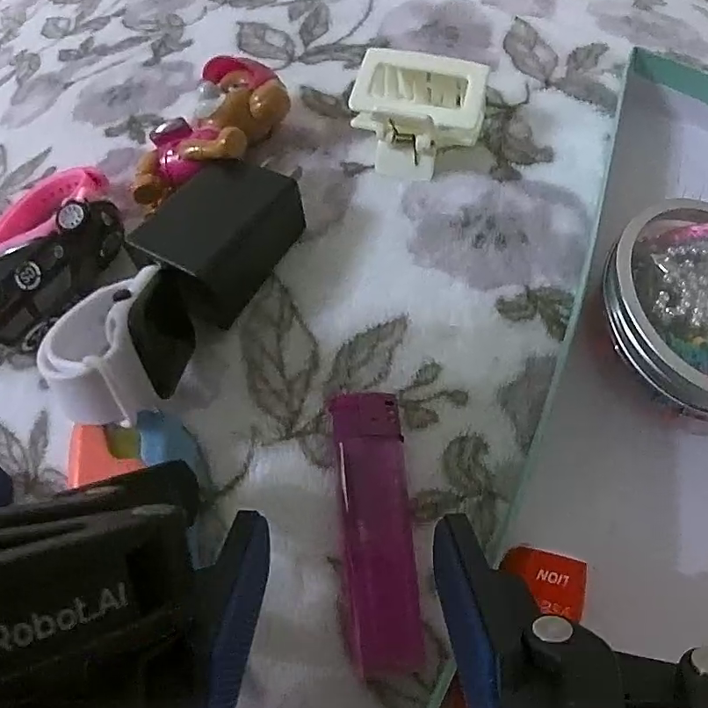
Operator: At what distance from the camera does the purple lighter at (381, 619) appear? A rough figure will do.
Robot: 0.13 m.
Operator: I need the width of the purple lighter at (381, 619). A rough figure will do.
Robot: 0.02 m.
